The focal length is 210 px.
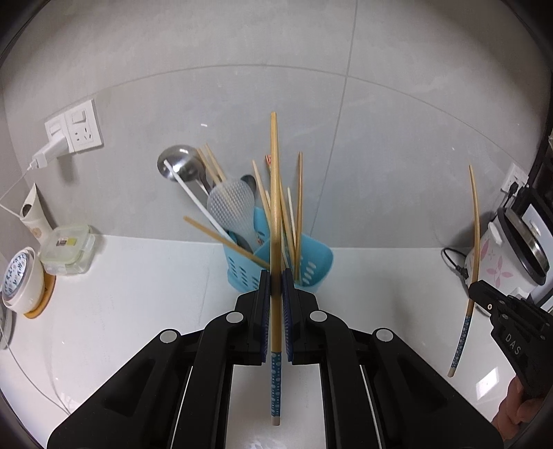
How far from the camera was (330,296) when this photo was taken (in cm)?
37.4

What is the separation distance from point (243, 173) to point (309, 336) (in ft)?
0.94

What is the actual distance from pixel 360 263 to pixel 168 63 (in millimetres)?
501

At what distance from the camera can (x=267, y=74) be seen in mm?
217

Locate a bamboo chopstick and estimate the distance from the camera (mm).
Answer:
[275,193], 141 mm

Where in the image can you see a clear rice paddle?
(231, 207)

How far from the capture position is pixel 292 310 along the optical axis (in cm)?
8.4

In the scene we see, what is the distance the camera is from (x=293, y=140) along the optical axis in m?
0.29

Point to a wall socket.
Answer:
[83, 129]

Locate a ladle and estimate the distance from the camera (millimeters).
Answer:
[176, 163], 231 millimeters

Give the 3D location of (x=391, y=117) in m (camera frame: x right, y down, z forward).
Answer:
(0.173, -0.162, 0.249)

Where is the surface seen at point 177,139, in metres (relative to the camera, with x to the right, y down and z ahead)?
(-0.144, -0.131, 0.275)

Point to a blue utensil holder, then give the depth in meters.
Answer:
[313, 268], 0.321 meters

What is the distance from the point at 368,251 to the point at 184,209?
40.4 centimetres

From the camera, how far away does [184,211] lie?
0.38 metres

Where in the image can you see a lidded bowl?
[21,280]

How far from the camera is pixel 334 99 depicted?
0.24m

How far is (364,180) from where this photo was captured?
0.33 meters

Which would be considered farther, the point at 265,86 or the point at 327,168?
the point at 327,168

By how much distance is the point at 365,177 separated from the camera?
12.91 inches

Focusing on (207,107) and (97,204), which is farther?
(97,204)

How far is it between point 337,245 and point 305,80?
1.111ft

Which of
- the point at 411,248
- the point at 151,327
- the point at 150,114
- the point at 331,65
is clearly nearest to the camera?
the point at 331,65
